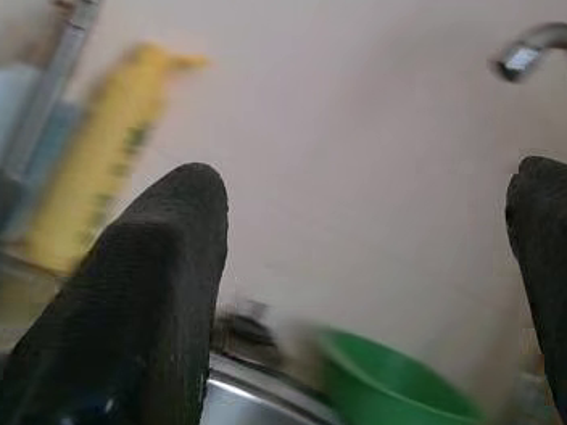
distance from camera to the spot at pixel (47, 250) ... 19.9 in.
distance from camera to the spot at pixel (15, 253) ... 19.8 in.
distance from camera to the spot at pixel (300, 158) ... 23.2 in.
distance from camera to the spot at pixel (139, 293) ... 2.5 in.
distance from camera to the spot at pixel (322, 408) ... 20.5 in.
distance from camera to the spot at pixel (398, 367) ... 24.3 in.
